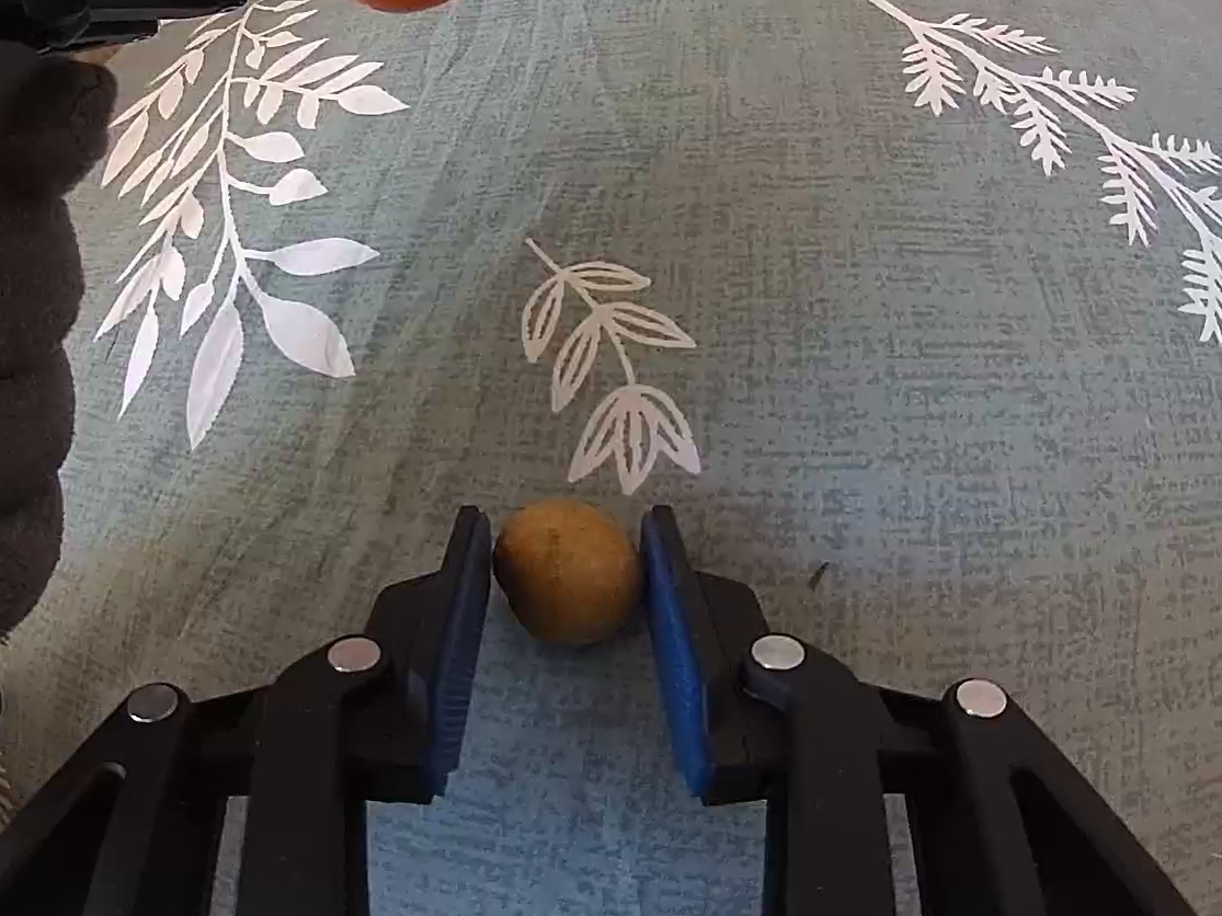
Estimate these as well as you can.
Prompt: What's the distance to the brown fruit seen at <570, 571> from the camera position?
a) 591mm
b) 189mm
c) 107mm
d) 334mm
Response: c

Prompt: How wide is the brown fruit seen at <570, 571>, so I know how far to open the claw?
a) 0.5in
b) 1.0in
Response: b

